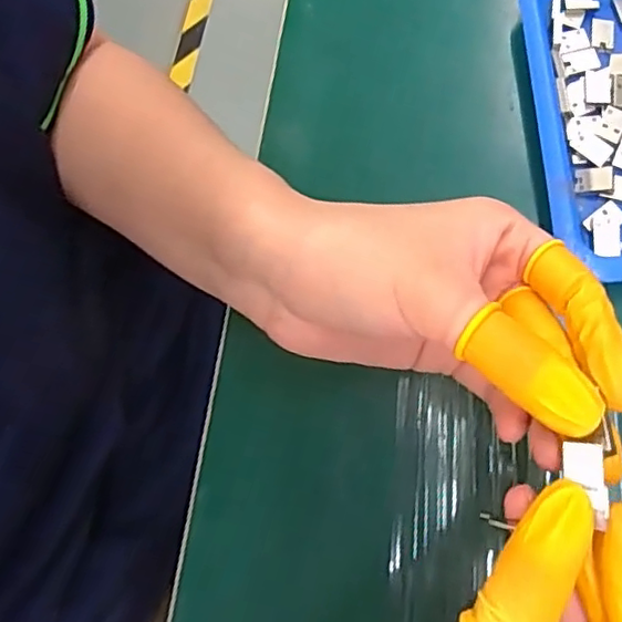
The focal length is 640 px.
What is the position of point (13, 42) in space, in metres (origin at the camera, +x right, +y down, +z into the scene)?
(-0.116, -0.111, 0.275)

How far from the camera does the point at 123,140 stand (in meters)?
0.295

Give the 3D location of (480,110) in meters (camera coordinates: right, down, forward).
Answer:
(0.085, -0.101, 0.299)

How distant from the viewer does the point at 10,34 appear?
273mm

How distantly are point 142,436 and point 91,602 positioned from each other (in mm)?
81

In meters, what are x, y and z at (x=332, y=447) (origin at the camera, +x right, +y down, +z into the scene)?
(0.013, 0.052, 0.289)

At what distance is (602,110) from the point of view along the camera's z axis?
26.8 centimetres

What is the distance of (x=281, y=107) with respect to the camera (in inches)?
12.45

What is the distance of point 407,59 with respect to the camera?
31.2cm

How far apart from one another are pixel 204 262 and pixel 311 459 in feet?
0.314

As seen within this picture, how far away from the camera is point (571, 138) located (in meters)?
0.270

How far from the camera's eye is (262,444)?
29.3cm

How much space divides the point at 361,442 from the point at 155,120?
0.162 meters

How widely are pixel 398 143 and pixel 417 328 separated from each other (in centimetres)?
14.3

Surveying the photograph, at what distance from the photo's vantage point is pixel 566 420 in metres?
0.169

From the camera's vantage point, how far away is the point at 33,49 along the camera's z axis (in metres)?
0.285
